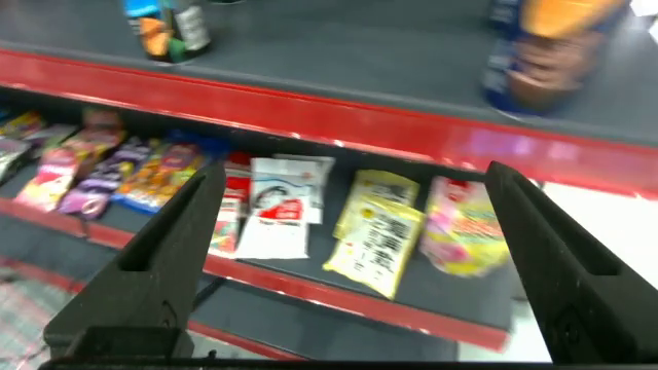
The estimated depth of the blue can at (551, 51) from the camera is 21.7 cm.
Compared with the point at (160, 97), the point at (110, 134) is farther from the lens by 55.8 cm.
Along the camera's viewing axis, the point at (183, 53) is 32.4 cm out.
